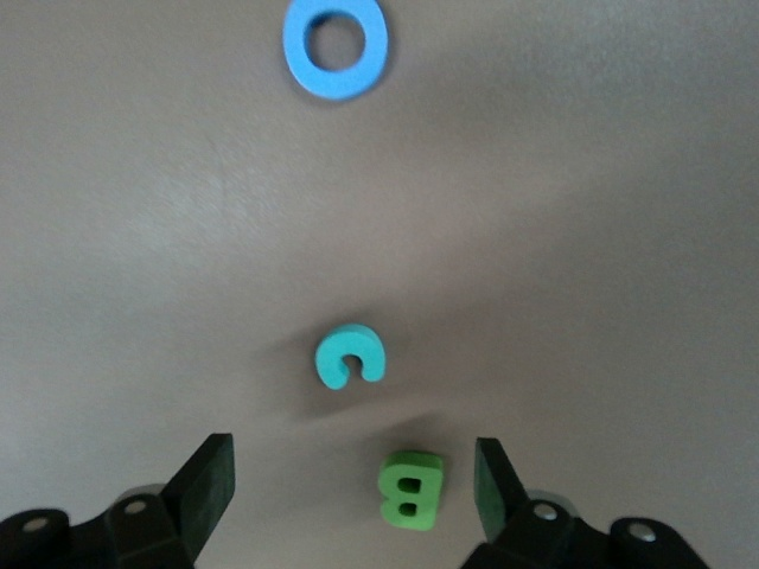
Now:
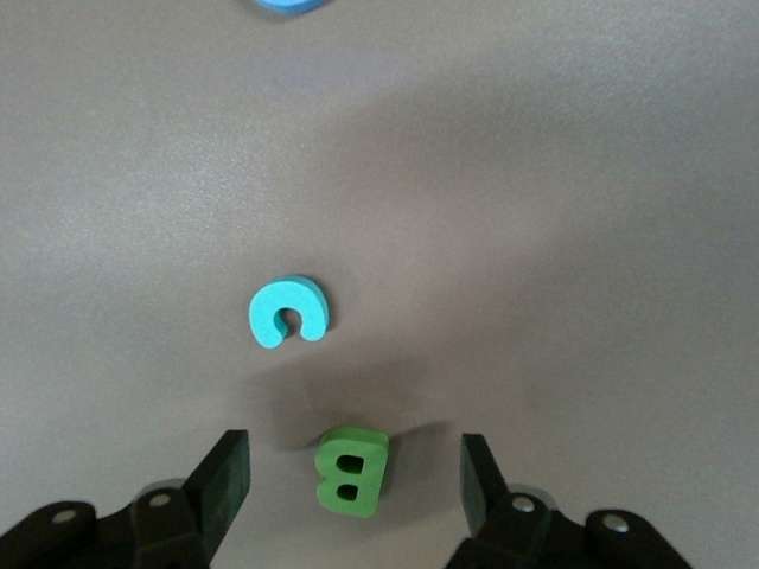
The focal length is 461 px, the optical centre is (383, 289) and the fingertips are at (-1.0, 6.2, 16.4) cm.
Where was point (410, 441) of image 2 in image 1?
[463, 463]
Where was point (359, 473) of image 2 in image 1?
[418, 493]
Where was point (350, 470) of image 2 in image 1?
[409, 491]
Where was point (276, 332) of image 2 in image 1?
[341, 375]
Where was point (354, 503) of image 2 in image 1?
[413, 518]
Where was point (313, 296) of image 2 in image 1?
[373, 345]
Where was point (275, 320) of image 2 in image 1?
[339, 365]
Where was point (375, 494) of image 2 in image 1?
[432, 511]
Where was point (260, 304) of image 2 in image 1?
[326, 351]
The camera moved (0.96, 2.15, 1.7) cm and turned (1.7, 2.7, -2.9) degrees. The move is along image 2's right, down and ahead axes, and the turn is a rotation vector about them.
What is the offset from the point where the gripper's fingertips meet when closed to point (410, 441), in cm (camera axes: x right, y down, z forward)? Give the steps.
In image 1: (463, 463)
Lens distortion: small
Without the rotation = (463, 463) rotated by (-1.7, -2.7, 2.9) degrees = (432, 481)
Parallax in y = 481 - 441 = 40 px
Pixels from centre = 481 - 289 = 192 px
Depth = (focal length × move down - pixels from centre × move ahead) / parallax = (461 × 2.15 - 192 × 1.7) / 40 = (991.15 - 326.4) / 40 = 664.75 / 40 = 16.6 cm
Right of the camera = (x - centre x) × depth / focal length = (410 - 383) × 16.6 / 461 = 1.0 cm
Down from the camera = (y - centre y) × depth / focal length = (441 - 289) × 16.6 / 461 = 5.5 cm
Offset = (right, down, depth) - fingertips = (1.0, 5.5, 16.6) - (-1.0, 6.2, 16.4) = (2.0, -0.7, 0.2) cm
Would closing now pinch that exact spot? maybe
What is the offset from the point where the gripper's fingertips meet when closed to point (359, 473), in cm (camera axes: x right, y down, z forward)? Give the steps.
In image 1: (418, 493)
Lens distortion: small
Without the rotation = (418, 493) rotated by (-1.7, -2.7, 2.9) degrees = (386, 510)
Parallax in y = 510 - 473 = 37 px
Pixels from centre = 510 - 289 = 221 px
Depth = (focal length × move down - pixels from centre × move ahead) / parallax = (461 × 2.15 - 221 × 1.7) / 37 = (991.15 - 375.7) / 37 = 615.45 / 37 = 16.6 cm
Right of the camera = (x - centre x) × depth / focal length = (359 - 383) × 16.6 / 461 = -0.9 cm
Down from the camera = (y - centre y) × depth / focal length = (473 - 289) × 16.6 / 461 = 6.6 cm
Offset = (right, down, depth) - fingertips = (-0.9, 6.6, 16.6) - (-1.0, 6.2, 16.4) = (0.1, 0.4, 0.2) cm
Would closing now pinch that exact spot? yes
